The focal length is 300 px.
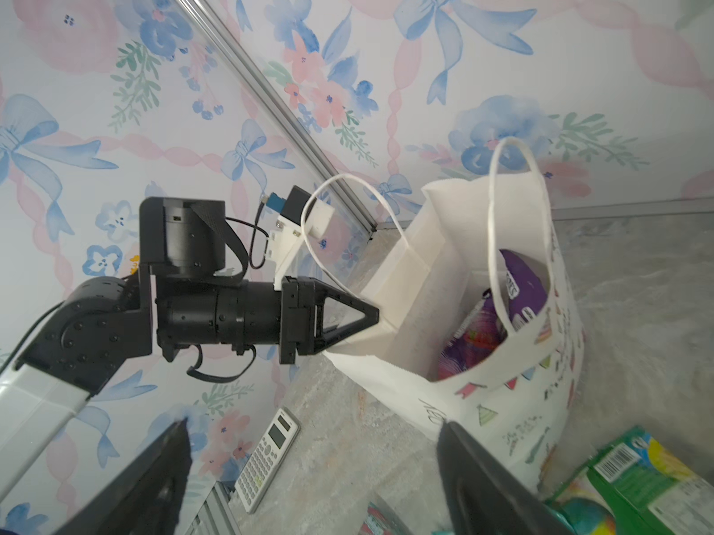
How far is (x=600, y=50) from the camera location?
0.40 meters

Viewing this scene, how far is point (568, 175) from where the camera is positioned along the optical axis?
53.4 cm

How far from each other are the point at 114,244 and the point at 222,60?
42.7 cm

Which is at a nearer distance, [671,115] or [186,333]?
[186,333]

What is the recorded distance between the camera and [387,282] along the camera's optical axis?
323 mm

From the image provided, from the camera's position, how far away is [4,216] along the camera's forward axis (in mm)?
383

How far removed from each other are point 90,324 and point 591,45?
581mm

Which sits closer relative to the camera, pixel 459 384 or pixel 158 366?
pixel 459 384

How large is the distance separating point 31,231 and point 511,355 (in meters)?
0.65

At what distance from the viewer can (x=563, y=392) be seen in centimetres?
29.8

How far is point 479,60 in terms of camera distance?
0.46m

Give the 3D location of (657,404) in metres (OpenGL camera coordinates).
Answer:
(0.311, -0.134, -0.364)

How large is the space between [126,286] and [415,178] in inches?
23.64

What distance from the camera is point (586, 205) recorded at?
559 millimetres

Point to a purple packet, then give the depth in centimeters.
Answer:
(521,281), 36.3 centimeters

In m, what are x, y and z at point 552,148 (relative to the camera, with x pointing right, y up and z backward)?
(0.296, 0.172, -0.512)

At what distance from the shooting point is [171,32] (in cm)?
54.4

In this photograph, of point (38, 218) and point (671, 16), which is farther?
point (38, 218)
